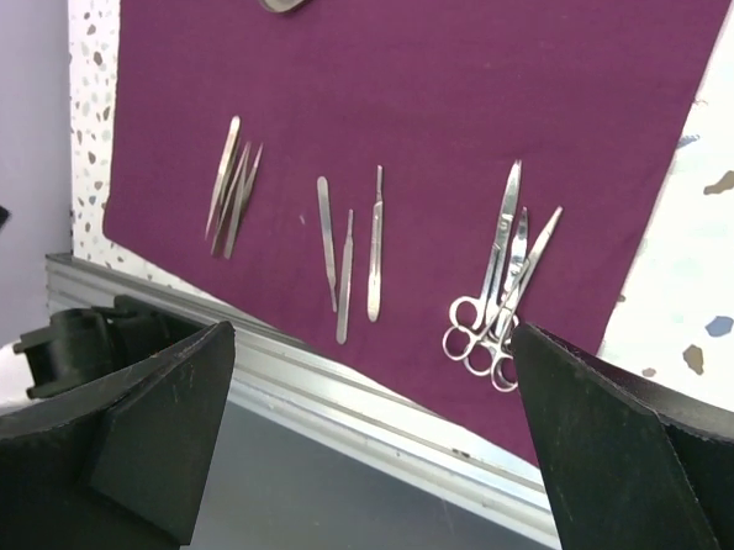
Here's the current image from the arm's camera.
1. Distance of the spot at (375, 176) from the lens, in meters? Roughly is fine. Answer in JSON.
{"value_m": 0.42}
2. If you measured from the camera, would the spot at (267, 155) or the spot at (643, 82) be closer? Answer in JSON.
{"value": "spot at (643, 82)"}
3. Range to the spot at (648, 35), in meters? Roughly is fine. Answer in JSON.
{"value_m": 0.30}
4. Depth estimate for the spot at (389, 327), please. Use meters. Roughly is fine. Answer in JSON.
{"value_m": 0.43}
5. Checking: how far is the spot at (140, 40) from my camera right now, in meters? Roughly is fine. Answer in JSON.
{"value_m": 0.57}
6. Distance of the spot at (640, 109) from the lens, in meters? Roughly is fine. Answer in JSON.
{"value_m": 0.30}
